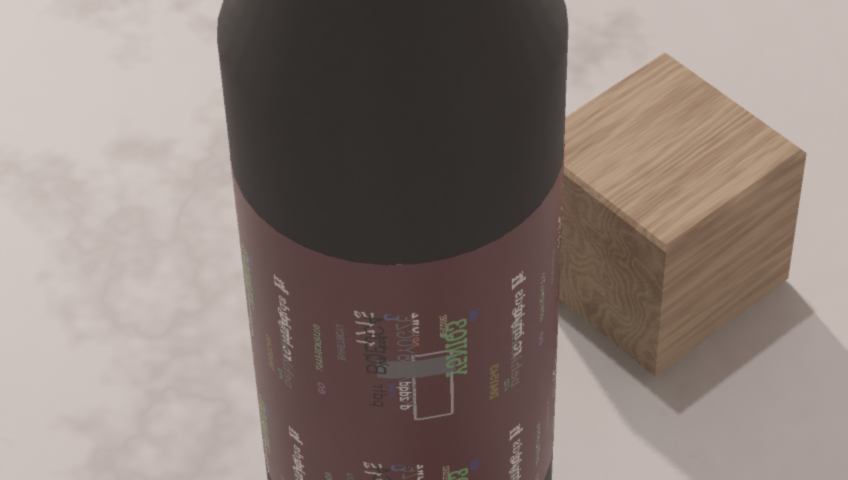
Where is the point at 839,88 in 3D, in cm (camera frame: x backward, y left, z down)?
(-75.3, -13.4, -4.9)

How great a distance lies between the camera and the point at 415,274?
0.507 m

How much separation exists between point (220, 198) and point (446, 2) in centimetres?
26.9

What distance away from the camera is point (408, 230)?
49.7 cm

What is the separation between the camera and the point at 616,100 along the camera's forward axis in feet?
2.201

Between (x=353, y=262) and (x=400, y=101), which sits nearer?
(x=400, y=101)

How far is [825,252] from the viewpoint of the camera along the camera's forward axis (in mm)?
705

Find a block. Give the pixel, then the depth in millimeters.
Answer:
(673, 211), 641 millimeters

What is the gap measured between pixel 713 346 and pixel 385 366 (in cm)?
17.8

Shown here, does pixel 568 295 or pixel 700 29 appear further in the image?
pixel 700 29

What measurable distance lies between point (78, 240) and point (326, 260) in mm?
223

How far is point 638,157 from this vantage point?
655 millimetres

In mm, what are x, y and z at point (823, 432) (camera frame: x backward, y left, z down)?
(-660, -113, 54)

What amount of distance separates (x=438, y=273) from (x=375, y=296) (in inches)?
0.61

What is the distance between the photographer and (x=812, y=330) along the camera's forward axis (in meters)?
0.685

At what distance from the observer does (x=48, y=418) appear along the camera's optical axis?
2.192 feet

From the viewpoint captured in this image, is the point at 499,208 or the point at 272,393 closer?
the point at 499,208

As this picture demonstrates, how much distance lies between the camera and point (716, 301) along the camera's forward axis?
672 millimetres
